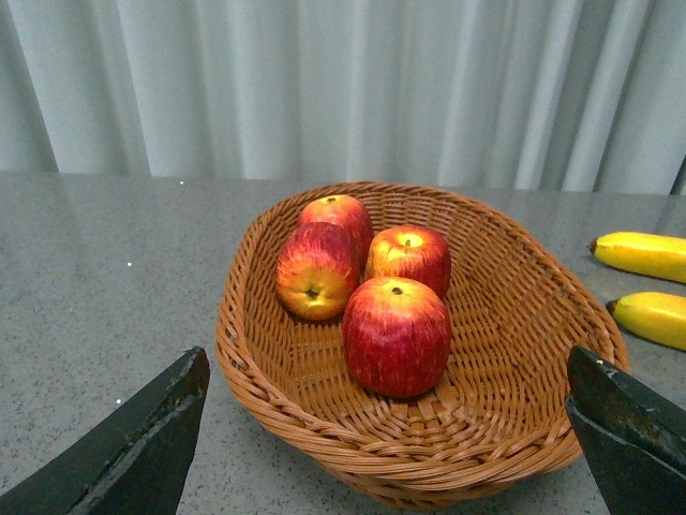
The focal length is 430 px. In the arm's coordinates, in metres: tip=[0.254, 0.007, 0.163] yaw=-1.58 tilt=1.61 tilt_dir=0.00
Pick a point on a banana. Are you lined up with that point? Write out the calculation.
Banana: pixel (639, 252)
Where the gripper would land if lowered straight down: below the picture
Error right in the picture ≈ 0.288 m
Error up in the picture ≈ 0.299 m
Picture right, in the arm's axes = (cos(yaw), sin(yaw)) = (cos(-1.58), sin(-1.58)) = (-0.009, -1.000)
Picture up, in the arm's axes = (-sin(yaw), cos(yaw)) = (1.000, -0.009)
Move = error right × picture right + error up × picture up = 0.288 × (-0.009, -1.000) + 0.299 × (1.000, -0.009) = (0.296, -0.291) m
New position = tip + move = (0.254, 0.007) + (0.296, -0.291) = (0.550, -0.284) m
Length of the move = √(0.296² + (-0.291)²) = 0.415 m
Lined up (within 0.02 m)? 0.415 ≥ 0.02, so no
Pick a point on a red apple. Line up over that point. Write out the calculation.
Red apple: pixel (397, 322)
Where the gripper would land if lowered straight down: below the picture
Error right in the picture ≈ 0.024 m
Error up in the picture ≈ 0.121 m
Picture right, in the arm's axes = (cos(yaw), sin(yaw)) = (cos(-1.58), sin(-1.58)) = (-0.009, -1.000)
Picture up, in the arm's axes = (-sin(yaw), cos(yaw)) = (1.000, -0.009)
Move = error right × picture right + error up × picture up = 0.024 × (-0.009, -1.000) + 0.121 × (1.000, -0.009) = (0.121, -0.025) m
New position = tip + move = (0.254, 0.007) + (0.121, -0.025) = (0.375, -0.018) m
Length of the move = √(0.121² + (-0.025)²) = 0.124 m
Lined up before moving (within 0.02 m)? 0.124 ≥ 0.02, so no
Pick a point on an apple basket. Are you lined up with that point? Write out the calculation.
Apple basket: pixel (491, 426)
Where the gripper would land if lowered straight down: below the picture
Error right in the picture ≈ 0.080 m
Error up in the picture ≈ 0.095 m
Picture right, in the arm's axes = (cos(yaw), sin(yaw)) = (cos(-1.58), sin(-1.58)) = (-0.009, -1.000)
Picture up, in the arm's axes = (-sin(yaw), cos(yaw)) = (1.000, -0.009)
Move = error right × picture right + error up × picture up = 0.080 × (-0.009, -1.000) + 0.095 × (1.000, -0.009) = (0.094, -0.081) m
New position = tip + move = (0.254, 0.007) + (0.094, -0.081) = (0.348, -0.074) m
Length of the move = √(0.094² + (-0.081)²) = 0.124 m
Lined up (within 0.02 m)? 0.124 ≥ 0.02, so no
